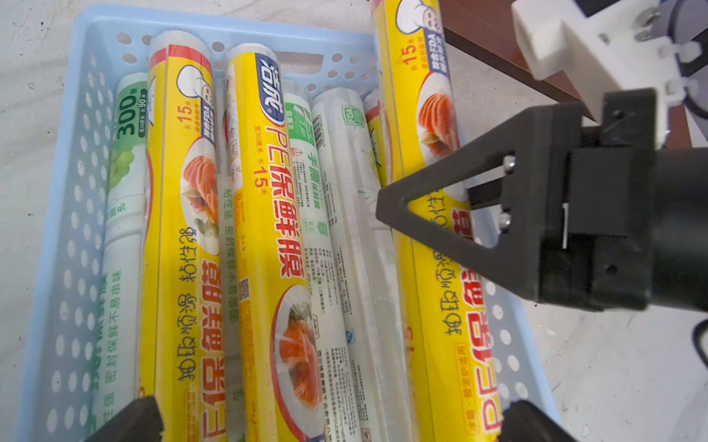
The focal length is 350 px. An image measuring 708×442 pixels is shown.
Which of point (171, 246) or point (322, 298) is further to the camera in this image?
point (322, 298)

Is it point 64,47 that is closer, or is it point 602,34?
point 602,34

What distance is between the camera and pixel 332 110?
28.8 cm

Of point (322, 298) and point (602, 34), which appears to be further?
point (322, 298)

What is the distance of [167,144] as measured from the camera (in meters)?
0.20

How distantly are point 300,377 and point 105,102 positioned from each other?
0.21m

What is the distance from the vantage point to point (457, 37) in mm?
435

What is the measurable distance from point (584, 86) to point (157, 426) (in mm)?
220

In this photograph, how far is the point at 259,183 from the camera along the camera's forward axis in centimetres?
20.4

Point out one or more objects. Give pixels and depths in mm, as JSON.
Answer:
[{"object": "packed rolls", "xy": [276, 237], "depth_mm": 195}]

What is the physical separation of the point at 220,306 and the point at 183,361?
0.03 meters

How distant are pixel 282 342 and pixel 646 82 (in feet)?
0.64

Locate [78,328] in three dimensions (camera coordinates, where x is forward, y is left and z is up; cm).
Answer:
(17.4, 14.1, -5.2)

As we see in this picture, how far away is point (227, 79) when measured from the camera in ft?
0.78

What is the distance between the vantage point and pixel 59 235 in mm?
162

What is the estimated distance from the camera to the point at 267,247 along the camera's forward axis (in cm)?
19.2

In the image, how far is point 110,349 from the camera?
0.18 meters

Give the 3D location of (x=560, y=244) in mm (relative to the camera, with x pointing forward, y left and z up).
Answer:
(130, -73, -8)
